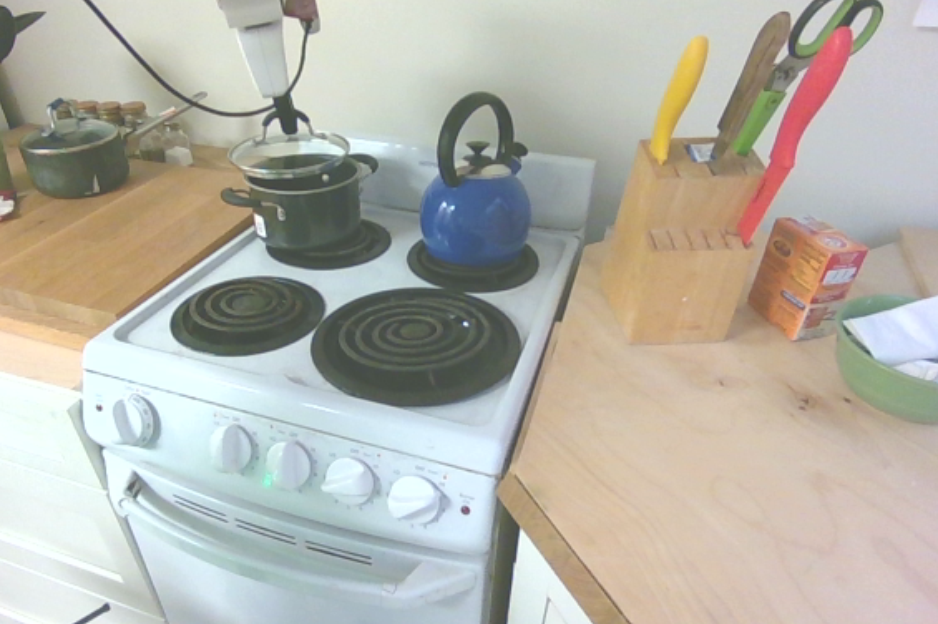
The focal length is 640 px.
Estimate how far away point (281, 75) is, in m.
0.72
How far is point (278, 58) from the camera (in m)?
0.71
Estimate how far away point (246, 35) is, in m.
0.70
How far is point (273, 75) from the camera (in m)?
0.72
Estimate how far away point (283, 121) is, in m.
0.85
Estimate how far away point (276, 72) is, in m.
0.72
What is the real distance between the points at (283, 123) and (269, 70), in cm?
14.2
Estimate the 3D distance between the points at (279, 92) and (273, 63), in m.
0.03
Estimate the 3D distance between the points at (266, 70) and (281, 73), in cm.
1.7
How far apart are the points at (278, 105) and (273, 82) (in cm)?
11.0
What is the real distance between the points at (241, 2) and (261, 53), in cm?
5.3
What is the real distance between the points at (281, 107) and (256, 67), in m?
0.12
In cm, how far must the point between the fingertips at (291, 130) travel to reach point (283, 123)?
2.1
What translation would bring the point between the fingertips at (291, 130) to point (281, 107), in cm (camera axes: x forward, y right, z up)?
-4.1, -0.5, 1.7
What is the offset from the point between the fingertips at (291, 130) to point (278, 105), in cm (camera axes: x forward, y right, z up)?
-4.4, -0.9, 1.9
